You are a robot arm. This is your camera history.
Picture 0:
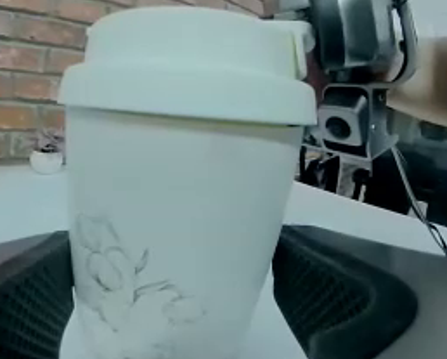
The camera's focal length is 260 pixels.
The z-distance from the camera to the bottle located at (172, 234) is 6.0 centimetres.
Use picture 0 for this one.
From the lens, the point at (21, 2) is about 31.1 centimetres away.
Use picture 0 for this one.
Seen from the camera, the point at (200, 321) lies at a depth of 7.8 centimetres.
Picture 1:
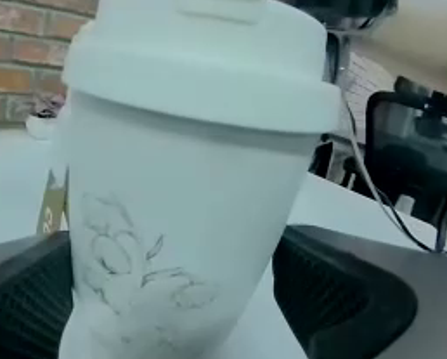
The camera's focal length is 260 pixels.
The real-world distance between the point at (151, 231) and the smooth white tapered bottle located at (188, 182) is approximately 1.5 centimetres.
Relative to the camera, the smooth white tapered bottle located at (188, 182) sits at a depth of 5.4 centimetres.
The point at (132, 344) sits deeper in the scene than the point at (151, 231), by 2.0 centimetres.
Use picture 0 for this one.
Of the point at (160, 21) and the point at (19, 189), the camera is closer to the point at (160, 21).
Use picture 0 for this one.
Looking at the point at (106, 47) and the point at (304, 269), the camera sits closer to the point at (106, 47).
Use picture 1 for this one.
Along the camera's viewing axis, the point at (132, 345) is 8.0 centimetres out.
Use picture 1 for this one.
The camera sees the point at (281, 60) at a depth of 5.1 centimetres.
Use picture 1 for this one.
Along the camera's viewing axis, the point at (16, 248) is 6.2 centimetres out.
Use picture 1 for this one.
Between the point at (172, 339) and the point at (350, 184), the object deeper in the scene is the point at (350, 184).
